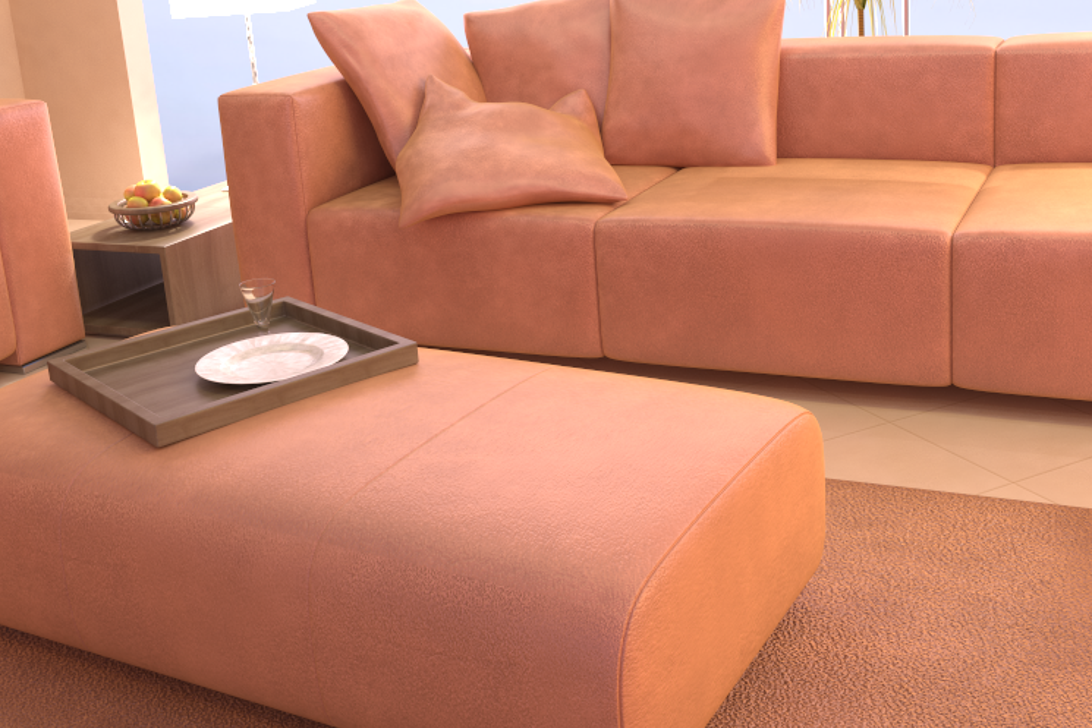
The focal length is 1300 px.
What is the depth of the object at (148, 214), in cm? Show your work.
Edges: (108, 210), (197, 201)
Actual size ~ 24.5 cm
Size in pixels = sqrt((197 - 108)**2 + (210 - 201)**2) = 89 px
Depth = focal length * actual size / size in pixels = 1300 * 24.5 / 89 = 357.9 cm
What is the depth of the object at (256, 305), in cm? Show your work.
Edges: (262, 277), (262, 333)
Actual size ~ 9.6 cm
Size in pixels = 333 - 277 = 56 px
Depth = focal length * actual size / size in pixels = 1300 * 9.6 / 56 = 222.9 cm
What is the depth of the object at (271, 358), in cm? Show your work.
Edges: (194, 370), (348, 346)
Actual size ~ 24.9 cm
Size in pixels = sqrt((348 - 194)**2 + (370 - 346)**2) = 156 px
Depth = focal length * actual size / size in pixels = 1300 * 24.9 / 156 = 207.5 cm
